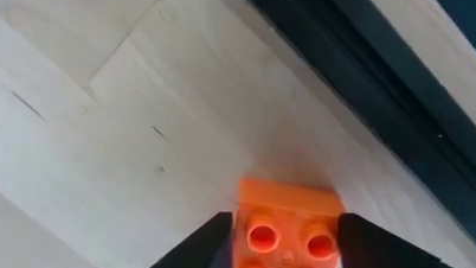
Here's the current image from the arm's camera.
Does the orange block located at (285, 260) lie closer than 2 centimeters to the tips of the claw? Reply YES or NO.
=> YES.
